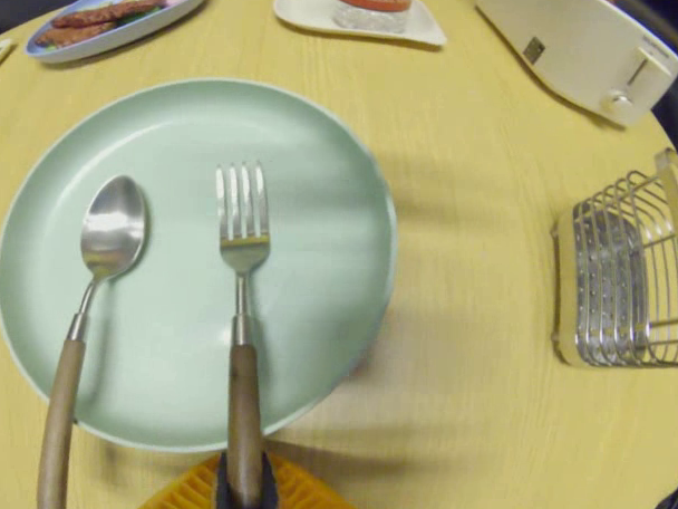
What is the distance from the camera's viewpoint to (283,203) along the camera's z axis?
17.0cm

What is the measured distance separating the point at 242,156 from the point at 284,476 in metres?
0.17

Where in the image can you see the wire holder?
(643, 279)

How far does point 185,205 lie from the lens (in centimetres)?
16.7

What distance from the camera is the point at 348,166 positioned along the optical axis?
0.556ft

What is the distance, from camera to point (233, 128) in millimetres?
182

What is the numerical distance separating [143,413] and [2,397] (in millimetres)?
107

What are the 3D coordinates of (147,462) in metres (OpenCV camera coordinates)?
(-0.086, 0.113, 0.124)

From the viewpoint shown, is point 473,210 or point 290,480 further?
point 473,210

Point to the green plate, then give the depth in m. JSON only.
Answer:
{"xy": [309, 173], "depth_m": 0.176}

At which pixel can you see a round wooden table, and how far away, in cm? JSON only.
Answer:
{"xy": [476, 262], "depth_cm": 17.8}

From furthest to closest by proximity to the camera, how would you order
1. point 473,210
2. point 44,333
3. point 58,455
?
1. point 473,210
2. point 44,333
3. point 58,455

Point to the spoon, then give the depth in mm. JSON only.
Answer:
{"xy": [115, 224], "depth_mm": 154}

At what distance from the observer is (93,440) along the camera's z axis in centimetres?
12.4

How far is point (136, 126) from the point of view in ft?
0.57

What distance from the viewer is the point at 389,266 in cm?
14.6

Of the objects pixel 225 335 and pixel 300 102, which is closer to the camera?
pixel 225 335

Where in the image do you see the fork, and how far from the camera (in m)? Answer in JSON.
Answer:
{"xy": [242, 262], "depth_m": 0.156}

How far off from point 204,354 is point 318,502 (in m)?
0.09

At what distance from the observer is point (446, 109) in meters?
0.22

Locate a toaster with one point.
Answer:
(577, 34)

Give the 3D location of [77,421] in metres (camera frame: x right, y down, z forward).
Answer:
(-0.109, 0.081, 0.107)
